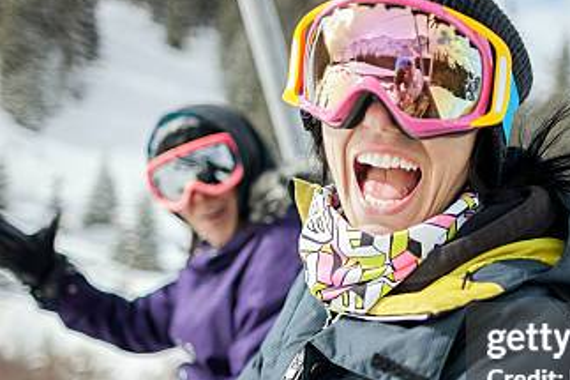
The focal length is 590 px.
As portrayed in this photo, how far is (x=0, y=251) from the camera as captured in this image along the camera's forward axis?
9.07 ft

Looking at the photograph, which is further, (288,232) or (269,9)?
(269,9)

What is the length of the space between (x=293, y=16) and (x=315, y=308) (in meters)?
31.7

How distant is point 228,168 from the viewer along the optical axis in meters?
2.45

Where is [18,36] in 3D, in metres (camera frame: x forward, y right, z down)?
(20.23, -8.13, -4.70)

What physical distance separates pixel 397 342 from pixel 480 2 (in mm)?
810

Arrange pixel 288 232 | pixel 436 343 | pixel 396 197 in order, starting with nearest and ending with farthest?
pixel 436 343 → pixel 396 197 → pixel 288 232

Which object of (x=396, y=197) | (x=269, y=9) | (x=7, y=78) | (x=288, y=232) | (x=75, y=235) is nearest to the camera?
(x=396, y=197)

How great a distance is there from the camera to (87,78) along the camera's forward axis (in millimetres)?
27198

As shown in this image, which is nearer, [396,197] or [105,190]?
[396,197]

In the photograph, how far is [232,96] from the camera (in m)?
26.4

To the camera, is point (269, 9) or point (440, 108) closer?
point (440, 108)

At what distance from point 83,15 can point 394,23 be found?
26.8m

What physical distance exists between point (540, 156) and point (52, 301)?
2.29 metres

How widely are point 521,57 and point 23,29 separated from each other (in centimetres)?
2146

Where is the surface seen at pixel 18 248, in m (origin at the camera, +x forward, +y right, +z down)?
(2.77, -1.15, 0.26)

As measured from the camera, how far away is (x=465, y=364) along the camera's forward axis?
1038 millimetres

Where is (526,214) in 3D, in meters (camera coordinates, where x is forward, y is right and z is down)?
(1.17, 0.50, 0.05)

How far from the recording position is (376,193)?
1.30 meters

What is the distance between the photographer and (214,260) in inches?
93.2

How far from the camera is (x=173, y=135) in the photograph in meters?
2.52

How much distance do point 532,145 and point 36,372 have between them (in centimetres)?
645

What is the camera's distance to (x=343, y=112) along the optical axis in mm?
1353
